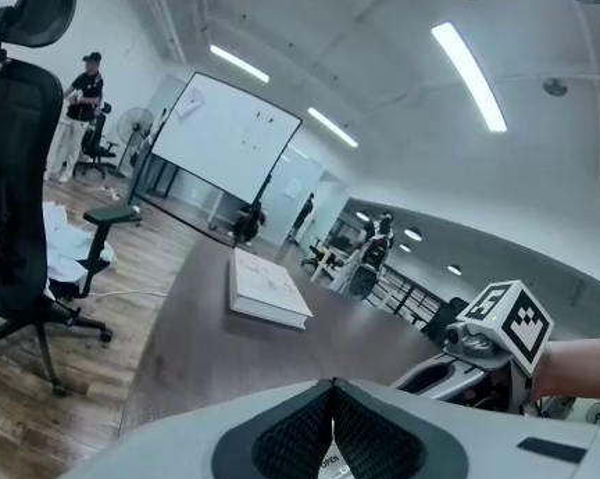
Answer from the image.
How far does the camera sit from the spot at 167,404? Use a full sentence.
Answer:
The z-distance from the camera to the spot at 167,404 is 14.9 centimetres.
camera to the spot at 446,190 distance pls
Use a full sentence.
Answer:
From the viewpoint of this photo, the spot at 446,190 is 317.5 centimetres away.
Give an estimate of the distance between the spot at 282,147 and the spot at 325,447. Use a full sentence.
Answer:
As the crow flies, the spot at 282,147 to the spot at 325,447 is 203.2 centimetres.
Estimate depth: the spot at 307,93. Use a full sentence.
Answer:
The distance from the camera to the spot at 307,93 is 453.8 centimetres.
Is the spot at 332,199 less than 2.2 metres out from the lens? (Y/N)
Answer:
N
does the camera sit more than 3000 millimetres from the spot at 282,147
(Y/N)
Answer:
N
